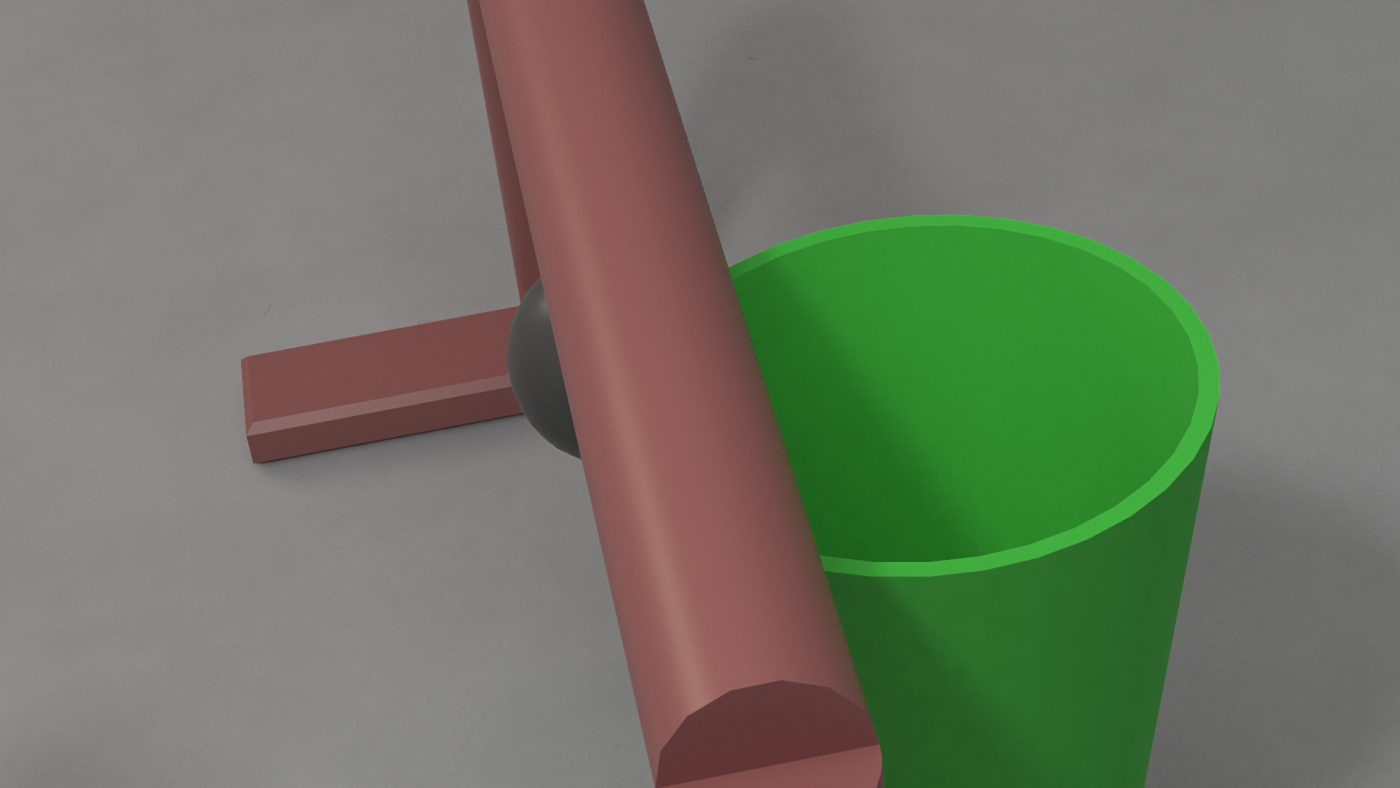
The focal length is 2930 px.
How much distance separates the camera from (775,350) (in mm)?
467

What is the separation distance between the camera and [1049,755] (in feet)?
1.413

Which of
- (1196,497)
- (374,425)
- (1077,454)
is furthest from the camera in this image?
(374,425)

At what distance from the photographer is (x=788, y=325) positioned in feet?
1.531

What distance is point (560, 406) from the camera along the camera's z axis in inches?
20.25

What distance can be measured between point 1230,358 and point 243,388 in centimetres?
22.6

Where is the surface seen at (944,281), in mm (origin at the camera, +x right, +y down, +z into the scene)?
(39, -18, 468)

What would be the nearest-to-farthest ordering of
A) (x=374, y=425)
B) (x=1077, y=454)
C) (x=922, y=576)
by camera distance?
1. (x=922, y=576)
2. (x=1077, y=454)
3. (x=374, y=425)

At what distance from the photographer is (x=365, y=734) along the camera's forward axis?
0.595m

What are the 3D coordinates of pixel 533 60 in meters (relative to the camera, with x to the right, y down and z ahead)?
(-0.026, -0.052, 0.459)

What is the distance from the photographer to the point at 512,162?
63.8 centimetres

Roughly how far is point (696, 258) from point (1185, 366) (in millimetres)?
78

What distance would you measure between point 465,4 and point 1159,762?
0.355 metres

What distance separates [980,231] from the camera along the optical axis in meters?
0.462

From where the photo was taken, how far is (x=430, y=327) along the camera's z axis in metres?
0.684

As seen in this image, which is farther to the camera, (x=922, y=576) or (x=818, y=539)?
(x=818, y=539)

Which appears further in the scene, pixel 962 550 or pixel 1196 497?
pixel 962 550

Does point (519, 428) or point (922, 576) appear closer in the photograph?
point (922, 576)

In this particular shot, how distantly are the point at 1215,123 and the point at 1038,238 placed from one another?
0.294 meters

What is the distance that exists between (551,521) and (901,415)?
17.6 centimetres

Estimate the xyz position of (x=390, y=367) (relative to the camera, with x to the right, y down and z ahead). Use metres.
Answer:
(-0.071, -0.006, 0.673)

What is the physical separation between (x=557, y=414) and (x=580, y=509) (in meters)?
0.130

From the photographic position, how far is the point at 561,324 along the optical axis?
0.412m
